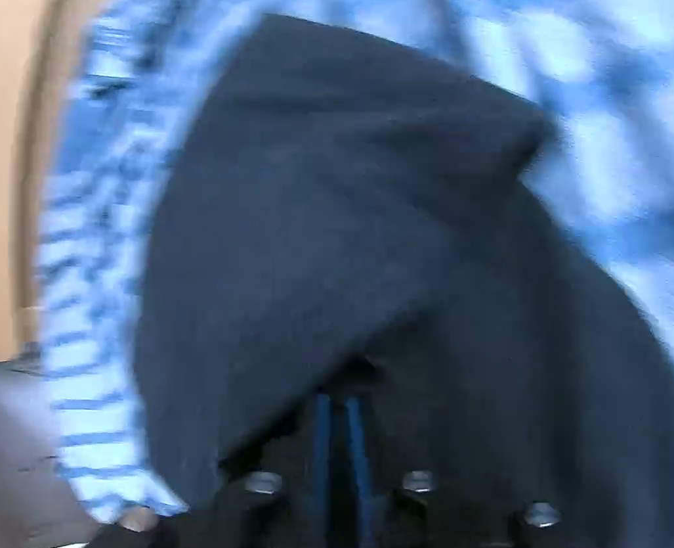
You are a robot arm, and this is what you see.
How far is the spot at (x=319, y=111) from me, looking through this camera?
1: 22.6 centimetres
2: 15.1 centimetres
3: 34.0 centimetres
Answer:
2: 15.1 centimetres
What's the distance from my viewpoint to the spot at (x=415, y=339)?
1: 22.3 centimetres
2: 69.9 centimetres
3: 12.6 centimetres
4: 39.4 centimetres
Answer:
3: 12.6 centimetres
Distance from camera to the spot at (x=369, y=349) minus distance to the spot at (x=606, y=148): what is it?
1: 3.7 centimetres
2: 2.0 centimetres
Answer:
1: 3.7 centimetres
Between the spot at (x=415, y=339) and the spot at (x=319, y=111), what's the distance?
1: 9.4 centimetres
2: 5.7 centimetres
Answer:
1: 9.4 centimetres
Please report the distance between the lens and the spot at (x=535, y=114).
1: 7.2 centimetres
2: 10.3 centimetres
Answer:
2: 10.3 centimetres
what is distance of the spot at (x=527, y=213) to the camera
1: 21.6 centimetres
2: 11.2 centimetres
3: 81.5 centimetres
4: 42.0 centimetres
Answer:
2: 11.2 centimetres
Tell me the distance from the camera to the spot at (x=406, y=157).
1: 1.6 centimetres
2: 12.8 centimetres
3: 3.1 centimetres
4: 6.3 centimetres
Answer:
2: 12.8 centimetres
